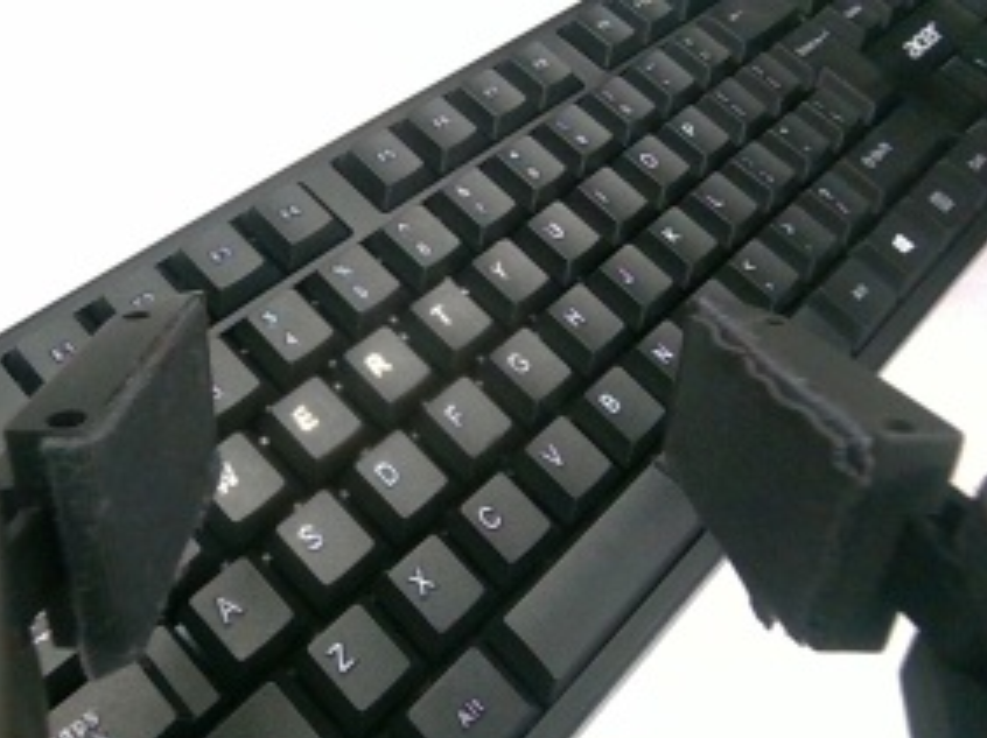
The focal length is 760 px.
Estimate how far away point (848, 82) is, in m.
0.218
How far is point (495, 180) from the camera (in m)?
0.185
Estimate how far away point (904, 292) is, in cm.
18.9
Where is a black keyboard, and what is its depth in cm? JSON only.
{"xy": [775, 155], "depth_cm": 20.2}
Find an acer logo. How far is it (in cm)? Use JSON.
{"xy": [929, 36], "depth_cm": 24.3}
